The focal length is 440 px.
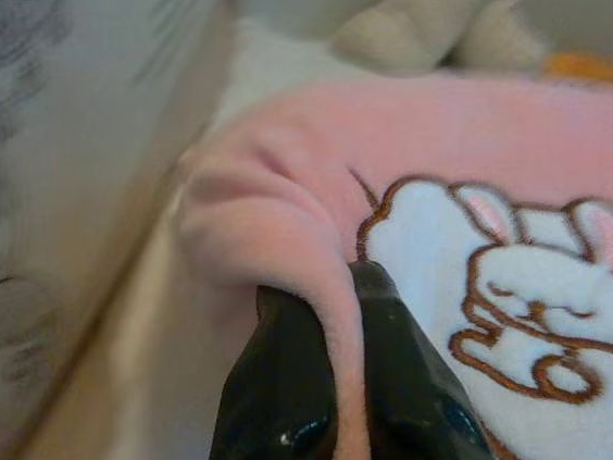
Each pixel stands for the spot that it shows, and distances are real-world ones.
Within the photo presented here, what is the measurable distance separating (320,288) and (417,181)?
0.073 meters

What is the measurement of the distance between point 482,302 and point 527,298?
0.044 ft

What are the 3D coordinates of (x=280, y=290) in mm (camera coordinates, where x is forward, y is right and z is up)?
(73, -4, -10)

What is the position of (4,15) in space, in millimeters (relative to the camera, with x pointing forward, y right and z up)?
(206, -142, 101)

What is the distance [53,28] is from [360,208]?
23.1cm

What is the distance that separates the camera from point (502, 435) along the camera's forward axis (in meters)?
0.086

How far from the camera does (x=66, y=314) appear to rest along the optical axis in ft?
0.824

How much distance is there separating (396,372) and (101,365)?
0.938ft

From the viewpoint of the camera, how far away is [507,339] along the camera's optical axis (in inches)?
4.10

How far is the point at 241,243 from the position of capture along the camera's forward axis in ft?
0.277

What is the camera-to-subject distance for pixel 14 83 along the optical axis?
0.689 feet

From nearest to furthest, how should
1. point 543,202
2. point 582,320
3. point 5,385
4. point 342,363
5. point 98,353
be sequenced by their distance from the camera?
point 342,363 → point 582,320 → point 543,202 → point 5,385 → point 98,353

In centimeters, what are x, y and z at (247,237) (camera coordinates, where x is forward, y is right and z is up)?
(8.5, -1.1, -0.2)

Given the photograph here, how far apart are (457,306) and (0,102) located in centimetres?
21.4

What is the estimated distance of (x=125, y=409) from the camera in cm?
27.6

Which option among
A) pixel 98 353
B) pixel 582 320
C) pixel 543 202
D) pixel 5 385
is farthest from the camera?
pixel 98 353

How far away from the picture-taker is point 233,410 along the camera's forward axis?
58 millimetres

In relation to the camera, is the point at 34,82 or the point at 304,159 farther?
the point at 34,82

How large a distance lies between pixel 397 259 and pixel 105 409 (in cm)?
24.4

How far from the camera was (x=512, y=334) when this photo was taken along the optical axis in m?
0.106

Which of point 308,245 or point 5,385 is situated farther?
point 5,385

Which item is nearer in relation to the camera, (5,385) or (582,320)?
(582,320)

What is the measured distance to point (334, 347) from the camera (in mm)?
65
